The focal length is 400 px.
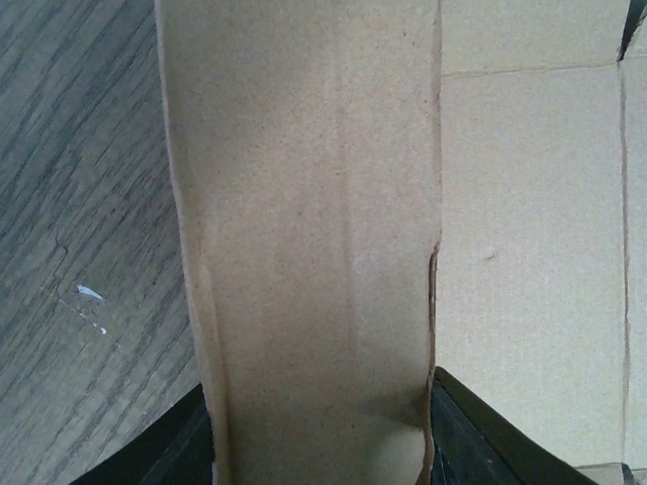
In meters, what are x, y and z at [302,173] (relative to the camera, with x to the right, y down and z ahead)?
(-0.004, -0.012, 0.066)

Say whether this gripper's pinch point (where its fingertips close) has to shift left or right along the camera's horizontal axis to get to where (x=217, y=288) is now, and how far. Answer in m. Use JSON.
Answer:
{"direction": "left", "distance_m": 0.019}

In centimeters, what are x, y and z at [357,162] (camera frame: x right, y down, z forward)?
(0.5, -1.4, 6.6)

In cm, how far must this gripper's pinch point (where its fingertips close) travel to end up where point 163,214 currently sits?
10.8

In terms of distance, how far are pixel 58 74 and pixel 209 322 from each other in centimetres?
14.7

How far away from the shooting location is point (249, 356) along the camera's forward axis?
0.230 feet

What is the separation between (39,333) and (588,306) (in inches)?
9.42

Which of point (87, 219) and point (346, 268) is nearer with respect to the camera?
point (346, 268)

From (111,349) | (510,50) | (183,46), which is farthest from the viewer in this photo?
(111,349)

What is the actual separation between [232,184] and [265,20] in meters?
0.03

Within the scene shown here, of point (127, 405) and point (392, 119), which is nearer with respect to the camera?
point (392, 119)

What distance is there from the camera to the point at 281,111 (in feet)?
0.21

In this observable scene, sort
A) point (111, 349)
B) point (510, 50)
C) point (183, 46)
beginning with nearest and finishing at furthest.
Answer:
point (183, 46) < point (510, 50) < point (111, 349)

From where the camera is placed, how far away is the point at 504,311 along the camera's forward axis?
0.552ft

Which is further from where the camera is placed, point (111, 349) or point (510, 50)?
point (111, 349)

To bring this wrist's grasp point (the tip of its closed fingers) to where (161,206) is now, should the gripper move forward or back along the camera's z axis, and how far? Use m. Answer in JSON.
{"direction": "forward", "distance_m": 0.068}

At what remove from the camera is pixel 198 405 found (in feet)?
0.23

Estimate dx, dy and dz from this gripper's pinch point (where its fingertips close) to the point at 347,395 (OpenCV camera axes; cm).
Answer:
(0.3, -0.7, -2.2)

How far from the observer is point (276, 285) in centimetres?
6.8

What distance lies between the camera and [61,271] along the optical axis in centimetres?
16.6

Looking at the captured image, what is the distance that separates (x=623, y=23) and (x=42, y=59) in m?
0.23

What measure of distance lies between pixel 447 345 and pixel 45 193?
7.07 inches

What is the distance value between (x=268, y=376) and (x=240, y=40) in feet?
0.19

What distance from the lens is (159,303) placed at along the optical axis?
16.9 centimetres

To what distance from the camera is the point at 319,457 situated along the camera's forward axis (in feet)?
0.25

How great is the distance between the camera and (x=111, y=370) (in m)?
0.17

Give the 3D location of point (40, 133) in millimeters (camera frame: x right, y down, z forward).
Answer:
(-116, -45, 159)
